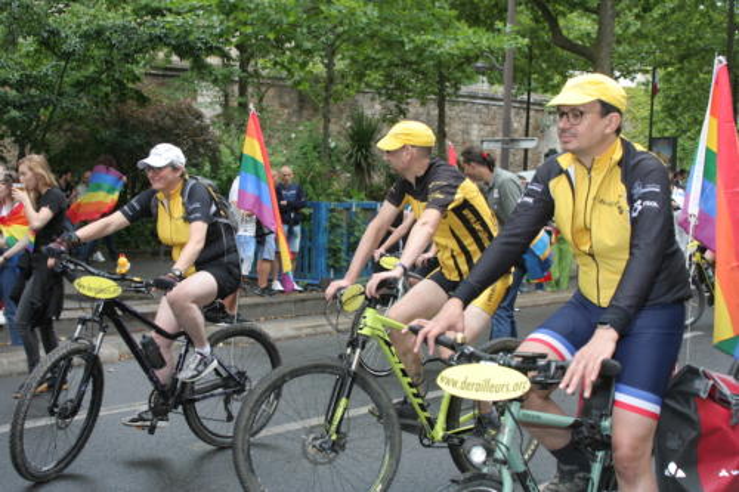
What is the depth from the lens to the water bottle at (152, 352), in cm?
528.5
